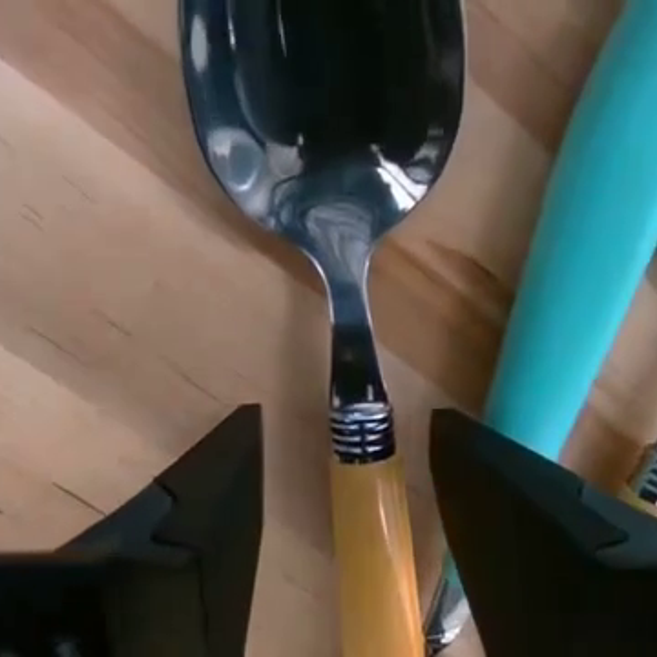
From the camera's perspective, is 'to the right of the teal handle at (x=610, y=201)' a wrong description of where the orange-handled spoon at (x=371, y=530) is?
Yes
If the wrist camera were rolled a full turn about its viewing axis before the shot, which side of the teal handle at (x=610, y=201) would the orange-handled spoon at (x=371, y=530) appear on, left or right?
Left
